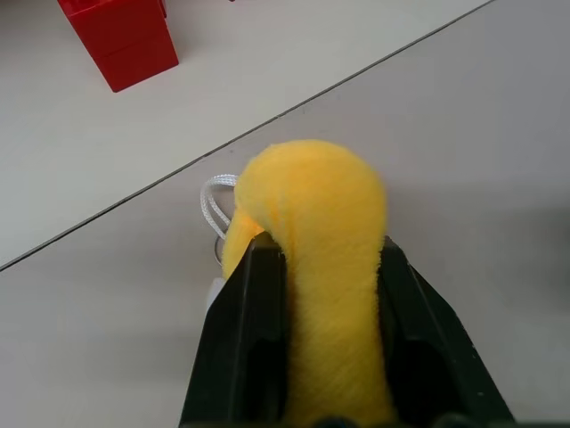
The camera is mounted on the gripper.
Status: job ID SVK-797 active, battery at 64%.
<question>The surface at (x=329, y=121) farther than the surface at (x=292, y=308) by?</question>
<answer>Just about 74 mm.</answer>
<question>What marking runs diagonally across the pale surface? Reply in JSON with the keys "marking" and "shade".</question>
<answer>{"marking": "thin straight line", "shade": "dark"}</answer>
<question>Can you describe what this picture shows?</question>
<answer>A black gripper holds a fuzzy yellow object with a white cord loop beside it, above a pale surface crossed by a dark line, with part of a red object at the top left.</answer>
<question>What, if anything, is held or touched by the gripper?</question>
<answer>The gripper is holding a soft, fuzzy yellow object between its black fingers.</answer>
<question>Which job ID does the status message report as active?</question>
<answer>The active job ID is SVK-797.</answer>
